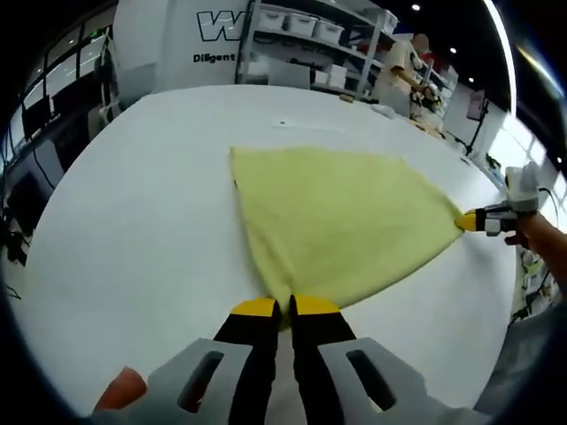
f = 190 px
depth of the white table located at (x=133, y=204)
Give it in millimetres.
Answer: ~155 millimetres
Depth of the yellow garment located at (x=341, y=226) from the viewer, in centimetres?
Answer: ~17.0 centimetres
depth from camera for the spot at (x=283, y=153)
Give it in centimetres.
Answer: ~24.5 centimetres
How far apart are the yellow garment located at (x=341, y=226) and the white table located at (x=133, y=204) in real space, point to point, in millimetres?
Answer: ~221 millimetres
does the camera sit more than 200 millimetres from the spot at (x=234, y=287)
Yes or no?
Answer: no
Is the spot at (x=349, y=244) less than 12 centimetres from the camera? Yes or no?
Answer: no
